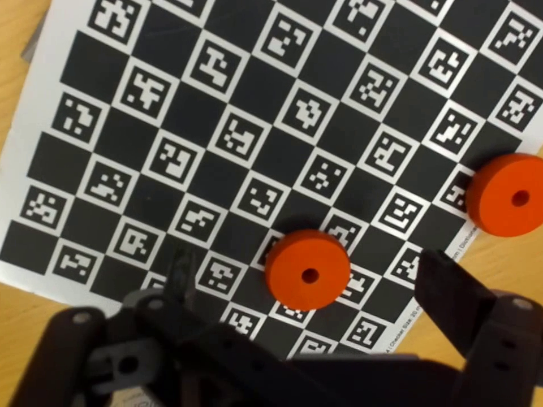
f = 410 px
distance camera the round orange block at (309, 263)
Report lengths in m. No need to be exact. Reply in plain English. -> The camera is separated from the round orange block at (309, 263) by 0.18 metres.
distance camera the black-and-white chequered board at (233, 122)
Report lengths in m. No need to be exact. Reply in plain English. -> The camera is separated from the black-and-white chequered board at (233, 122) by 0.16 metres.
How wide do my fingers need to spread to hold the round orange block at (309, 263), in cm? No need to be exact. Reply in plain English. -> The round orange block at (309, 263) is roughly 4 centimetres across.
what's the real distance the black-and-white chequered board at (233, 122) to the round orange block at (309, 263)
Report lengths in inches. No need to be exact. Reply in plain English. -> The straight-line distance between the black-and-white chequered board at (233, 122) and the round orange block at (309, 263) is 3 inches.
